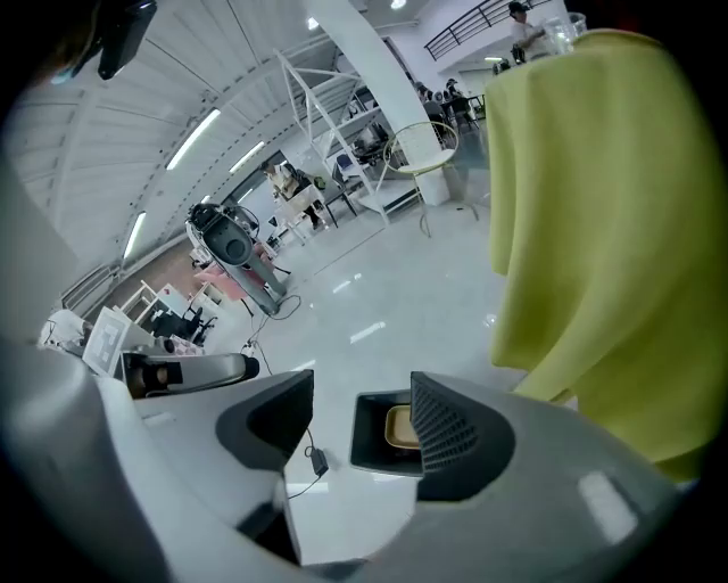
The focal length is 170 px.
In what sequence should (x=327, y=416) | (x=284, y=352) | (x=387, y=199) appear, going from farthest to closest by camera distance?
(x=387, y=199)
(x=284, y=352)
(x=327, y=416)

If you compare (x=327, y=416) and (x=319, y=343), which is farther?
(x=319, y=343)

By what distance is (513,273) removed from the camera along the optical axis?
0.186m

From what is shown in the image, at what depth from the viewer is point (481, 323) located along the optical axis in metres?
0.620

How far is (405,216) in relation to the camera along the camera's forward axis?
1586 mm

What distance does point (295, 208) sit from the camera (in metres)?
2.556

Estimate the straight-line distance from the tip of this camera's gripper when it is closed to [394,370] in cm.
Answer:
66.6

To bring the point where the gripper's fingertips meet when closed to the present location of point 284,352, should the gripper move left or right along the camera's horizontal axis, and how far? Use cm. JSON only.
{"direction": "left", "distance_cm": 56.8}

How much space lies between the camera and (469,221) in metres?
1.058

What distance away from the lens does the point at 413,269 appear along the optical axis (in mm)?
1048

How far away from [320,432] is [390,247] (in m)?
1.286

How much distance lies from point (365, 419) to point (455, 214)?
1.418 meters

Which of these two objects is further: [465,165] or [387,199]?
[387,199]

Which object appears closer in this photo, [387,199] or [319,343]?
[319,343]

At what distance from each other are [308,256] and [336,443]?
2152mm

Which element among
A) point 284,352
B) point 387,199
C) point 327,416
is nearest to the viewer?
point 327,416

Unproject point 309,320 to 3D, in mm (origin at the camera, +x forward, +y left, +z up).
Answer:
(1263, 406, -245)

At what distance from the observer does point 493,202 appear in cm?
23.8

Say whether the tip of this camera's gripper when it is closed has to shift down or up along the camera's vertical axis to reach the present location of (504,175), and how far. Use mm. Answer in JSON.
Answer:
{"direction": "up", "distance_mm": 215}

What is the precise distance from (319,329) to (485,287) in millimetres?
1011

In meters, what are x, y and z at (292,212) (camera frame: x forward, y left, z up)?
(2.579, 1.157, 1.251)

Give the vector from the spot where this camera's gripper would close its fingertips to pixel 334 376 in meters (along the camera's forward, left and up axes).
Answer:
(0.706, 0.137, -0.394)

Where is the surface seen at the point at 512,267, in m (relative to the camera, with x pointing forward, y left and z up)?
(0.186, -0.199, 0.028)

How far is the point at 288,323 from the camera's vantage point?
1.400 m

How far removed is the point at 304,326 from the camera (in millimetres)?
1257

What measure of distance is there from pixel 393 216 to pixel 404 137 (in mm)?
778

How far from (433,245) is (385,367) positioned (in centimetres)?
83.6
